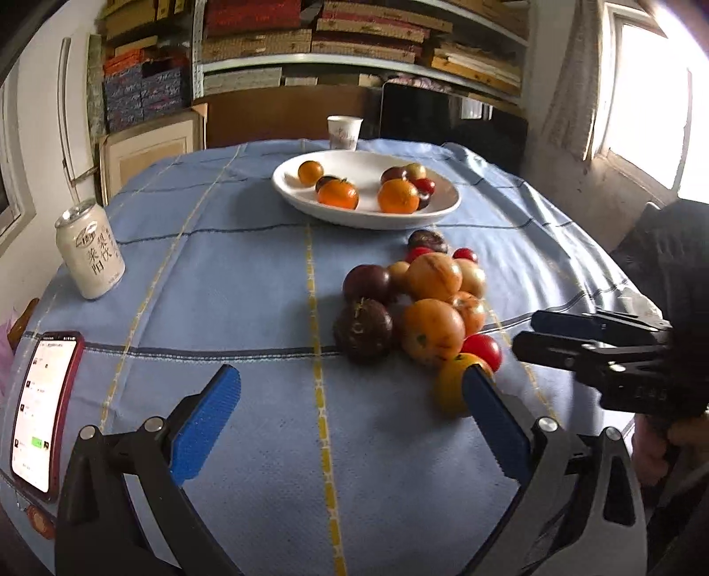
In the comparison between the small orange fruit at x=448, y=390 and the paper cup at x=344, y=131, the closer to the camera is the small orange fruit.
A string stretched from the paper cup at x=344, y=131 to the small orange fruit at x=448, y=390 would measure 51.4 cm.
Relative to the camera, the spot at x=260, y=77 sits at a depth of 97.0 cm.
The spot at x=313, y=196 is at a depth of 34.2 cm.
The estimated depth of the spot at x=423, y=66 from the camera is 103.0 cm.
